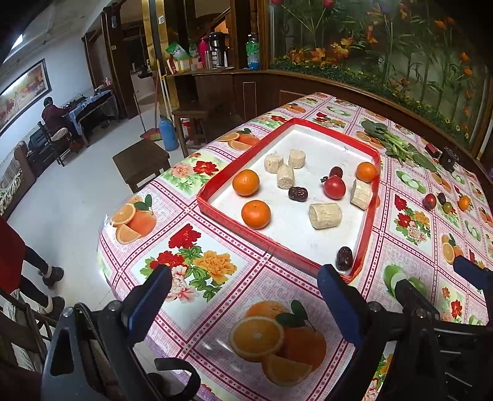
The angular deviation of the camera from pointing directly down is 45°.
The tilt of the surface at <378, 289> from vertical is 90°.
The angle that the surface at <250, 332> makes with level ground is 4°.
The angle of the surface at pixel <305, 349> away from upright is 89°.
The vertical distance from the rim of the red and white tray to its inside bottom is 3cm.
